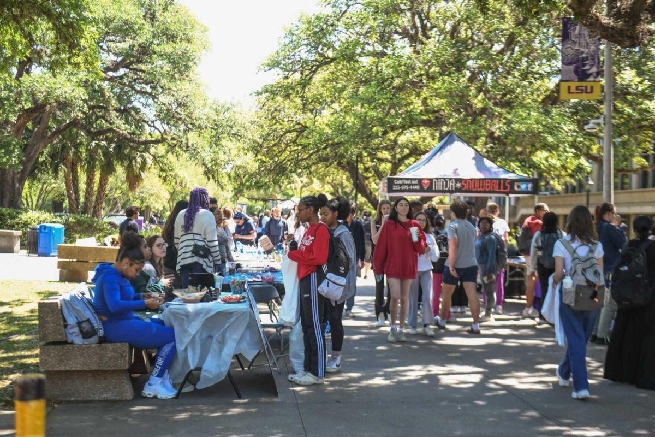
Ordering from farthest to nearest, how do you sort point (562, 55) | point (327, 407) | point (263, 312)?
point (562, 55) → point (263, 312) → point (327, 407)

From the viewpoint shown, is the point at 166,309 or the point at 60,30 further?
the point at 60,30

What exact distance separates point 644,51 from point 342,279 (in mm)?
15392

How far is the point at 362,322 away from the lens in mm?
11570

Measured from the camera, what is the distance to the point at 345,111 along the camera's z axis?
24000 millimetres

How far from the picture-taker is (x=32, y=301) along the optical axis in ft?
42.3

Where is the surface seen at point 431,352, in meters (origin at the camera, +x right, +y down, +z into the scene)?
(1.29, 1.66, 9.14)

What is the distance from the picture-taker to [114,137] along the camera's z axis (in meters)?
31.6

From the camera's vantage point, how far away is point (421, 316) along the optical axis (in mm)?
11031

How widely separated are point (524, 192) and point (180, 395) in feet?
28.1

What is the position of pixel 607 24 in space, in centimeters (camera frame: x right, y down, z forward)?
(372, -258, 976)

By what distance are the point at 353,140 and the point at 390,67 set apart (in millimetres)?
2563

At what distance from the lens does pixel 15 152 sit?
84.7ft

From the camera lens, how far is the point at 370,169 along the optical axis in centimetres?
3738

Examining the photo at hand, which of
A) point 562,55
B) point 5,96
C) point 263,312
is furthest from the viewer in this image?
point 5,96

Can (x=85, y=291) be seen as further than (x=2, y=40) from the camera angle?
No

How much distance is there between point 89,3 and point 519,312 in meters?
10.6

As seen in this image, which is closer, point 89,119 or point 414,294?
point 414,294

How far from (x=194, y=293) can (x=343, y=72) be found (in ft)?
59.0

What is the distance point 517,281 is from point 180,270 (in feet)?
27.0

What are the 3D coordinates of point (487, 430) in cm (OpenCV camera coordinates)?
(127, 169, 585)

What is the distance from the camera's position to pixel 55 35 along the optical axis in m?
14.0

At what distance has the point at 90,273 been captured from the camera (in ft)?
56.8
